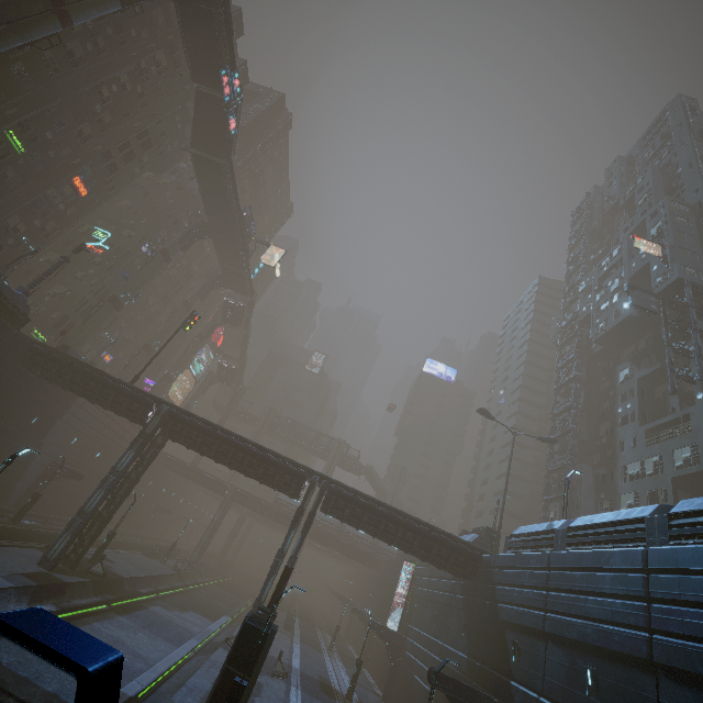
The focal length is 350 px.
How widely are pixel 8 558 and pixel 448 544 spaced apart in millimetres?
27825

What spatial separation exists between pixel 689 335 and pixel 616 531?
29621 mm

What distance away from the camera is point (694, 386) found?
31.4 m

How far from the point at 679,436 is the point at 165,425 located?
142ft

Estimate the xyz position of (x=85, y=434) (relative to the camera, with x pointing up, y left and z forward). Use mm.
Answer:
(-9224, 29626, 39094)

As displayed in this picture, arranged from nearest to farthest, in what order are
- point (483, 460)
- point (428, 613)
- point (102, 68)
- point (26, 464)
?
point (428, 613) → point (26, 464) → point (102, 68) → point (483, 460)

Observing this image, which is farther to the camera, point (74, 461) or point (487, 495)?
point (487, 495)

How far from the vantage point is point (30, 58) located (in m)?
30.7

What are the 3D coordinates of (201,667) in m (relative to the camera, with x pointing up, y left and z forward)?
(-17.29, 8.21, 19.25)

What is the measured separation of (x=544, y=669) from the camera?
16.0 metres

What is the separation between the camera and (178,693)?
1541 cm

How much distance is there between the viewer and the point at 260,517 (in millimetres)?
73938

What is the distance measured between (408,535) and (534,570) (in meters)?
8.54

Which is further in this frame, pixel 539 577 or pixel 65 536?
pixel 65 536

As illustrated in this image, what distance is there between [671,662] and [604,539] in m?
5.35

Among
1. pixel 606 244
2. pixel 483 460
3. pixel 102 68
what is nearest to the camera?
pixel 102 68

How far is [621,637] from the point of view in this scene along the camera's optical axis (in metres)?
12.9

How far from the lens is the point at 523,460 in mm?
60562

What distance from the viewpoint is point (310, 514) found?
25.6m

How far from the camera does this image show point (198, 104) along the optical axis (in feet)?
127

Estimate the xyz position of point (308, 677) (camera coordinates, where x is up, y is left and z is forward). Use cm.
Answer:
(-2492, 332, 2689)

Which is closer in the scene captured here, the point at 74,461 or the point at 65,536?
the point at 65,536

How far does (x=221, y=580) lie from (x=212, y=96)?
7063 centimetres
